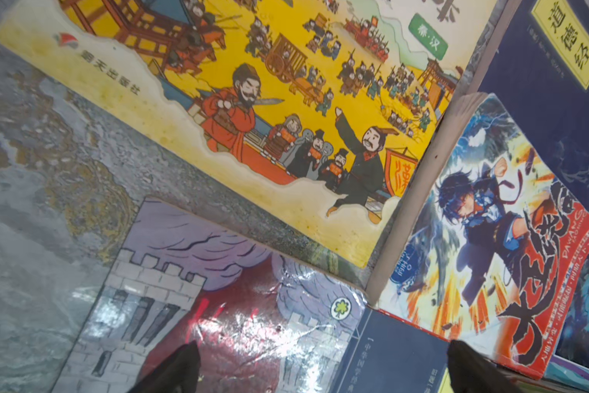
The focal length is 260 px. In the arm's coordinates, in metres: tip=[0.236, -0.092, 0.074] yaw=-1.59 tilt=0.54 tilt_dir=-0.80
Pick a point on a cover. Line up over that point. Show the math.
Cover: pixel (483, 280)
Spot straight below the gripper: (286, 296)
Error right in the picture ≈ 0.150 m
Error up in the picture ≈ -0.010 m (measured in the arm's xy plane; from this camera angle, the point appears above the landing spot)
Picture right, in the arm's axes = (cos(yaw), sin(yaw)) = (cos(-1.59), sin(-1.59)) = (-0.019, -1.000)
Picture up, in the arm's axes = (-sin(yaw), cos(yaw)) = (1.000, -0.019)
Move = error right × picture right + error up × picture up = 0.150 × (-0.019, -1.000) + (-0.010) × (1.000, -0.019) = (-0.013, -0.150) m
Goal = tip + move = (0.236, -0.092) + (-0.013, -0.150) = (0.223, -0.242) m
Distance to move = √((-0.013)² + (-0.150)²) = 0.151 m
Lined up before moving (within 0.02 m)? 0.151 ≥ 0.02, so no
